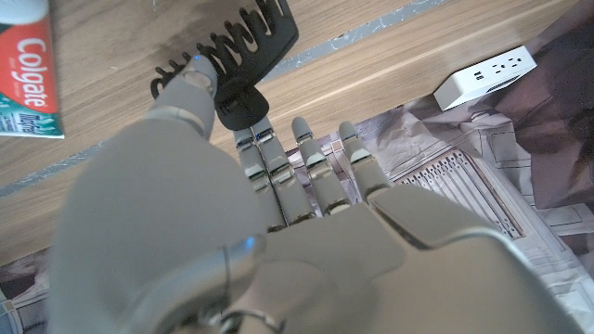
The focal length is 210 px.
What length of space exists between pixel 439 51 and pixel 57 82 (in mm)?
447

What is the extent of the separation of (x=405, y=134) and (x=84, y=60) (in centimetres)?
49.9

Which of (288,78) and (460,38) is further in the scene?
(460,38)

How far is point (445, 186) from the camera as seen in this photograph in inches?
16.27

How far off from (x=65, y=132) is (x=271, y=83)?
21.9cm

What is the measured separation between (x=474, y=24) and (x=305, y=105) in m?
0.248

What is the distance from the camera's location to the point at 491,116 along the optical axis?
44.3 centimetres

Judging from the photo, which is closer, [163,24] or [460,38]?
[163,24]

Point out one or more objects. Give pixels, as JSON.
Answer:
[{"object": "clip", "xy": [232, 56]}]

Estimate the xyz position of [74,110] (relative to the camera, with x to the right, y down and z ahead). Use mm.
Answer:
(-202, -52, 193)

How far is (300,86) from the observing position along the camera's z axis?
278 mm

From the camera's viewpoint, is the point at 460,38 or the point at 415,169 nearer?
the point at 460,38

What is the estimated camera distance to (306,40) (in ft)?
0.690

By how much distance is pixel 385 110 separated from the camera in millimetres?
471

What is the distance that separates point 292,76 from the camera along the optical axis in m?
0.255

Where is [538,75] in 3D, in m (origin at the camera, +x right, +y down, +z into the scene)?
(0.526, -0.189, 0.445)

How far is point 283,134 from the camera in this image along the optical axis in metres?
0.400

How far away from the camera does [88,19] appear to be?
0.135 metres
